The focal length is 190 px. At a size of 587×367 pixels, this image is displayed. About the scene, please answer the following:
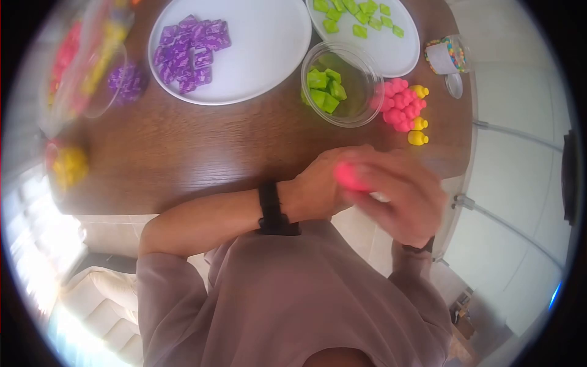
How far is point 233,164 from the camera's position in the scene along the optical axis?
253 mm

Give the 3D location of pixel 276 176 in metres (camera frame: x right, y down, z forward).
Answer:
(-0.018, -0.002, 0.276)

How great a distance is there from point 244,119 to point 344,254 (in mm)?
275

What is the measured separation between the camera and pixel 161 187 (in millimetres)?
239

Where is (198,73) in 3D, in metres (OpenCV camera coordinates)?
(-0.115, -0.132, 0.192)

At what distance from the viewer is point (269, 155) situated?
261mm

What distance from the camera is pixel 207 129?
233 millimetres

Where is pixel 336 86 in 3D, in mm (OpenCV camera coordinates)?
(61, -118, 217)

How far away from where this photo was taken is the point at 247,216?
0.703ft

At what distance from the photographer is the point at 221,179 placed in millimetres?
255

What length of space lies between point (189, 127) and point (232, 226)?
0.15m

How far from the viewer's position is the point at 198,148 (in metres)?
0.24

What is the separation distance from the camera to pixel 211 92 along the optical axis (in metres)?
0.20

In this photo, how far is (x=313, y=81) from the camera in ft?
0.70

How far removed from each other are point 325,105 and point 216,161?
6.50 inches
